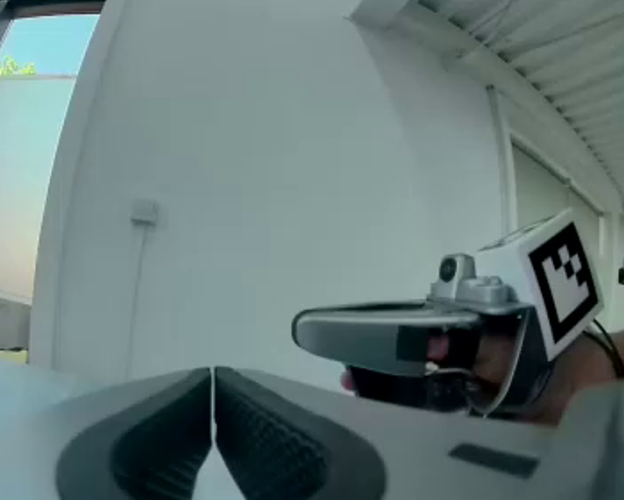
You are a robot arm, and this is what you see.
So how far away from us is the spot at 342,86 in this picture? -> 115.1 centimetres
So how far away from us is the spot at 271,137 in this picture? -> 99.2 centimetres
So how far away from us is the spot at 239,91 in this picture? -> 94.0 centimetres
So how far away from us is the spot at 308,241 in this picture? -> 104.8 centimetres
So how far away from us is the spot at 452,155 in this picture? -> 144.7 centimetres
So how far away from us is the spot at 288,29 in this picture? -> 105.4 centimetres
